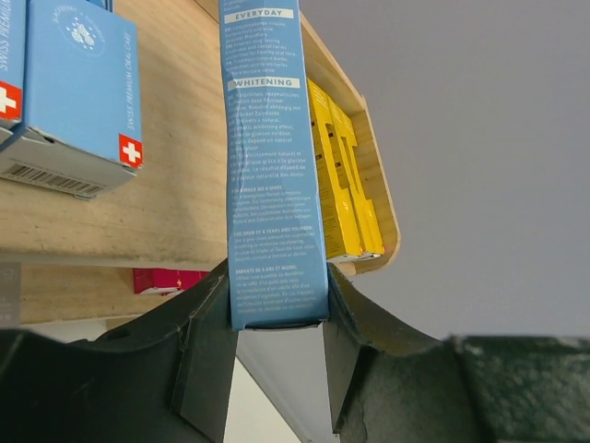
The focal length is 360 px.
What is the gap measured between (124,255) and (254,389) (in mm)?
796

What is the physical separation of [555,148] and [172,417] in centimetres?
56.9

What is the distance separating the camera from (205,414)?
0.291 ft

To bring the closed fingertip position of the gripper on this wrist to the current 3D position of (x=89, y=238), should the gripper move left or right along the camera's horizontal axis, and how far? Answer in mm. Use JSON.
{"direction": "left", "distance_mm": 70}

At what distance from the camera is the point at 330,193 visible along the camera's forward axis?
0.954 feet

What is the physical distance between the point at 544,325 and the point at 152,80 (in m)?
0.70

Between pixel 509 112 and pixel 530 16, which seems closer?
pixel 530 16

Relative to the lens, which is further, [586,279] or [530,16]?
[586,279]

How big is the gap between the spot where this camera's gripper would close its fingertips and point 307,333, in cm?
66.6

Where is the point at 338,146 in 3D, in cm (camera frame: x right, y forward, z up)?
(4.2, 33.3, 7.3)

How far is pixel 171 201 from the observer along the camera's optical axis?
17.6cm

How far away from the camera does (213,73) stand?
0.24m

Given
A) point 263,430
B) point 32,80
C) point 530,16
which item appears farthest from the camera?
point 263,430

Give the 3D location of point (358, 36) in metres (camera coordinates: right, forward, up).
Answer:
(0.088, 0.487, 0.256)

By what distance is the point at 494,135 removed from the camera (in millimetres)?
483

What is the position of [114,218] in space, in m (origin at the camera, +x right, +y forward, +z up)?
(-0.072, 0.145, 0.003)

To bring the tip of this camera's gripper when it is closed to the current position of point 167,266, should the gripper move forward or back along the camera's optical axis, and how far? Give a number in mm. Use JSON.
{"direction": "forward", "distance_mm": 21}

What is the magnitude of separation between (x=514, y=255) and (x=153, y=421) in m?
0.62

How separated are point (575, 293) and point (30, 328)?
0.72 metres

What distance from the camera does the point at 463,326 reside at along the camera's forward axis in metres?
0.66

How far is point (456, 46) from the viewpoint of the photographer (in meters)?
0.46

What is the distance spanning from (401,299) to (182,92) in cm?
56.3

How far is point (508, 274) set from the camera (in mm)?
580

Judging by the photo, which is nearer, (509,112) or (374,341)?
(374,341)

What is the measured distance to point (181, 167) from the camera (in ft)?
0.62

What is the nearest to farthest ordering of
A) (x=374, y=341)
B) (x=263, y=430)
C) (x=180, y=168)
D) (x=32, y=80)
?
(x=374, y=341), (x=32, y=80), (x=180, y=168), (x=263, y=430)

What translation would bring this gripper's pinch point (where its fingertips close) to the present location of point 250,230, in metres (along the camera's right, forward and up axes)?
(-0.009, -0.028, 0.016)
